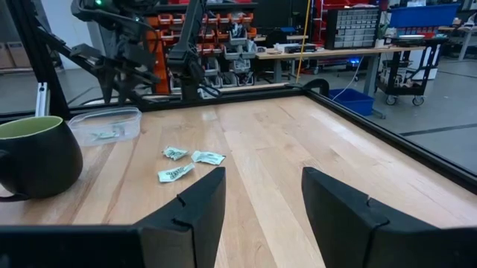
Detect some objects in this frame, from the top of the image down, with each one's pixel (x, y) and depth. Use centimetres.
1. blue plastic bin: [440, 15], 245.3 cm
2. gray storage bin: [241, 41], 220.4 cm
3. gray storage bin: [249, 50], 227.3 cm
4. gray storage bin: [232, 56], 222.1 cm
5. cardboard box: [6, 60], 458.0 cm
6. gray storage bin: [239, 65], 232.2 cm
7. gray storage bin: [229, 80], 243.4 cm
8. blue plastic bin: [361, 103], 259.2 cm
9. clear plastic container: [103, 126], 58.3 cm
10. wooden workbench: [266, 144], 48.7 cm
11. white green packet: [174, 153], 46.1 cm
12. black mug: [41, 157], 32.5 cm
13. white green packet: [211, 158], 44.3 cm
14. white green packet: [170, 176], 39.6 cm

